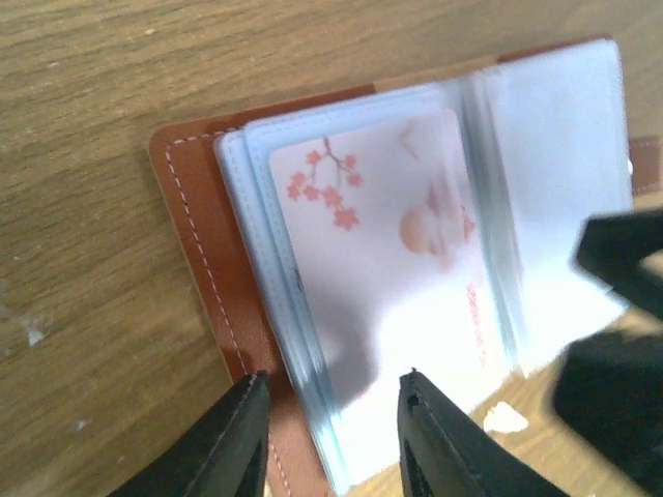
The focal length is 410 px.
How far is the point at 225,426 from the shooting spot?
2.68 inches

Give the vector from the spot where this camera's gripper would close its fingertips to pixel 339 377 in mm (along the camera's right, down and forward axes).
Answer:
(2, -3, 5)

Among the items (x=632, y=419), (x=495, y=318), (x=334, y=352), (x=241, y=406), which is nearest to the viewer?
(x=632, y=419)

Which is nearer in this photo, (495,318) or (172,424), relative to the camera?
(172,424)

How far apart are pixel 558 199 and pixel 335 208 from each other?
0.076m

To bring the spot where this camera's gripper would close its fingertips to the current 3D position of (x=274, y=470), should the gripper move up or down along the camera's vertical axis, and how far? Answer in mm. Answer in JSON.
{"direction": "down", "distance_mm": 22}

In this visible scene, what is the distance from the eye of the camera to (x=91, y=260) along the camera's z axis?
0.084 m

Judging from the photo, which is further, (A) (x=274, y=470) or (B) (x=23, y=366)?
(A) (x=274, y=470)

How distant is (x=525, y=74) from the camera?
114 mm

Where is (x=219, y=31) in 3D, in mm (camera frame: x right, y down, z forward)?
(-25, -50, 90)

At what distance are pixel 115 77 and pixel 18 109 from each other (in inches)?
0.73

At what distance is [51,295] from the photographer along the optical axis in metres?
0.081

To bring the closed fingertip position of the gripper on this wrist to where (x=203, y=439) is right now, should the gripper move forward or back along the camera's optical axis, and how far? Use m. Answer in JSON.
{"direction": "back", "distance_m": 0.031}

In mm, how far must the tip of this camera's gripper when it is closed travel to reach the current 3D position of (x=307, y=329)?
17

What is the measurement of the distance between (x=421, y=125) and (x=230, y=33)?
5.1 centimetres

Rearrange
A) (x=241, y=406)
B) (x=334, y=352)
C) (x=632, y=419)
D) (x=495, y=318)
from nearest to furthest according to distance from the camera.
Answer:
1. (x=632, y=419)
2. (x=241, y=406)
3. (x=334, y=352)
4. (x=495, y=318)

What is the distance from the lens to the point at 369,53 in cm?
10.7

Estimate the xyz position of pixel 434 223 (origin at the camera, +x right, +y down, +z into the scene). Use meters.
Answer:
(0.028, -0.008, 0.109)

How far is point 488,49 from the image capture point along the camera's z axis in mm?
125

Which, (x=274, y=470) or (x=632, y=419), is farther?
(x=274, y=470)

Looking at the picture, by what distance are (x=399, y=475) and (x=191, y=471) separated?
0.089m

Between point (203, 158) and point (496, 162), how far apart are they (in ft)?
0.255

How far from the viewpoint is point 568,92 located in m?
0.123

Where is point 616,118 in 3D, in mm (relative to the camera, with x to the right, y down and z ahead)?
(96, -45, 134)

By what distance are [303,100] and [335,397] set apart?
0.242ft

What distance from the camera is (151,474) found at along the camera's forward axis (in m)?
0.055

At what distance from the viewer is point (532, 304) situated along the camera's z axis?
12.6 cm
